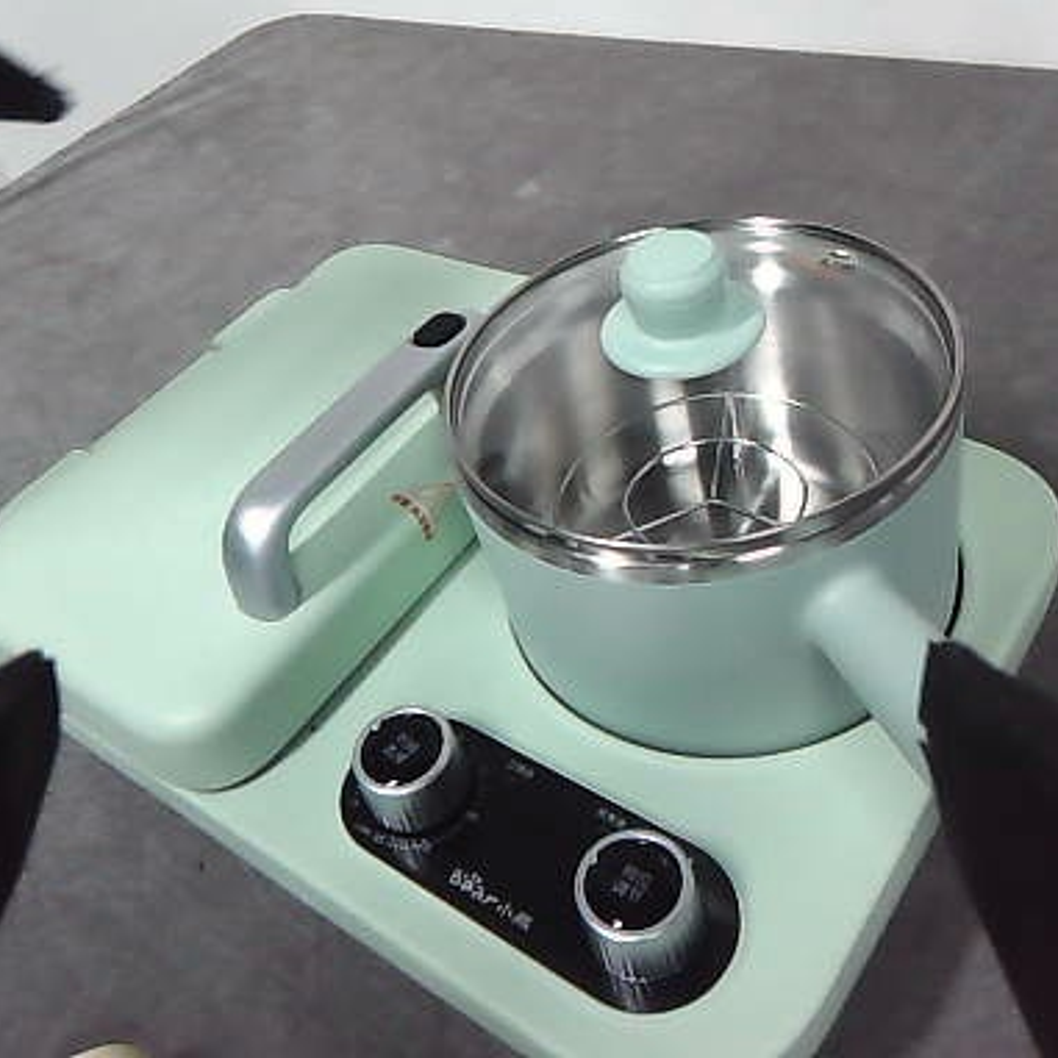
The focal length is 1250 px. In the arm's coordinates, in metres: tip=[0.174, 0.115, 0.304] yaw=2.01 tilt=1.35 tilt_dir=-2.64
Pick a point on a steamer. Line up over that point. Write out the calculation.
Steamer: pixel (720, 504)
Going straight down, the gripper lands: below the image
Error right in the image ≈ 0.029 m
Error up in the image ≈ 0.222 m
Image right, in the arm's axes = (cos(yaw), sin(yaw)) = (cos(2.01), sin(2.01)) = (-0.425, 0.905)
Image up, in the arm's axes = (-sin(yaw), cos(yaw)) = (-0.905, -0.425)
Move = error right × image right + error up × image up = 0.029 × (-0.425, 0.905) + 0.222 × (-0.905, -0.425) = (-0.213, -0.068) m
New position = tip + move = (0.174, 0.115) + (-0.213, -0.068) = (-0.039, 0.047) m
Distance to move = √((-0.213)² + (-0.068)²) = 0.224 m
Lined up before moving (within 0.02 m)? 0.224 ≥ 0.02, so no
